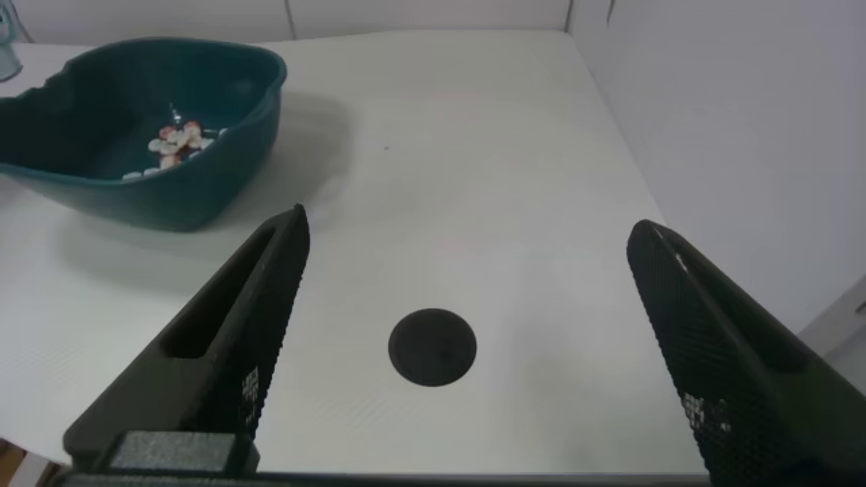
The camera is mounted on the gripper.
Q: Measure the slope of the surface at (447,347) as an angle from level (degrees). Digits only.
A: 1
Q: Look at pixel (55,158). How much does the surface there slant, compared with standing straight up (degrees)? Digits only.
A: 19
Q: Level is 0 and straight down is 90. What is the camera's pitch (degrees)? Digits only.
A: 48
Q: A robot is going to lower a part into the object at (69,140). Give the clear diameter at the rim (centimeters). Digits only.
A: 20.5
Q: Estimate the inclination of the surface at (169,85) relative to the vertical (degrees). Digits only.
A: 17
